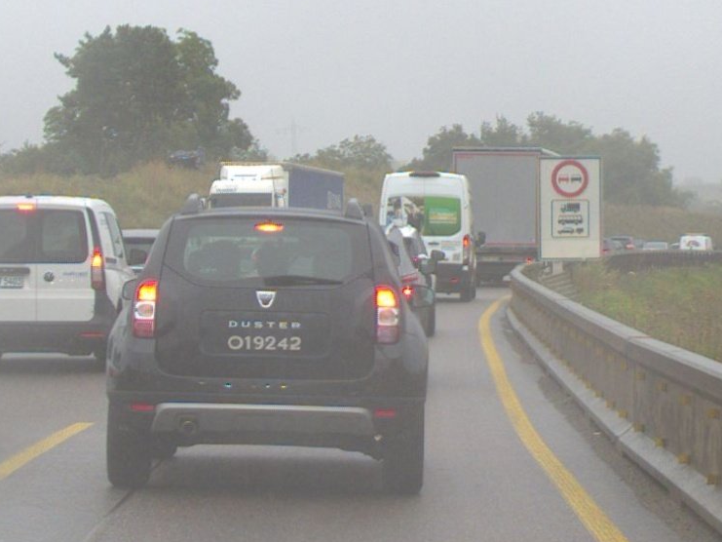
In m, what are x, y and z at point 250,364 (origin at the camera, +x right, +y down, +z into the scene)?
(-0.60, 0.50, 18.12)

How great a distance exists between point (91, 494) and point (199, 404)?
767 mm

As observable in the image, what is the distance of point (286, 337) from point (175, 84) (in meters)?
1.50

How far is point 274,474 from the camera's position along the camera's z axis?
1805cm

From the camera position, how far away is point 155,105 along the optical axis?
59.3ft

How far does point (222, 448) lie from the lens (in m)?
18.2

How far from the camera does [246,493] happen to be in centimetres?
1812

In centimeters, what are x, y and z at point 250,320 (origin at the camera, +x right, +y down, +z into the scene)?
(-60, 27, 1811)

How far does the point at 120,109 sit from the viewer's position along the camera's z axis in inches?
709

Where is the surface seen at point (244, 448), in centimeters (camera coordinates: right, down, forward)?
(-63, 96, 1814)

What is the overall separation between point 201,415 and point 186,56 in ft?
6.39

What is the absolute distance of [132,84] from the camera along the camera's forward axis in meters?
18.1

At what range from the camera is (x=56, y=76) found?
59.4ft

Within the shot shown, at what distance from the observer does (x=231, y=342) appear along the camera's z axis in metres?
18.1

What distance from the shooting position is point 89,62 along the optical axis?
1813 cm

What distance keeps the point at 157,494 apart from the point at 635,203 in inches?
1827
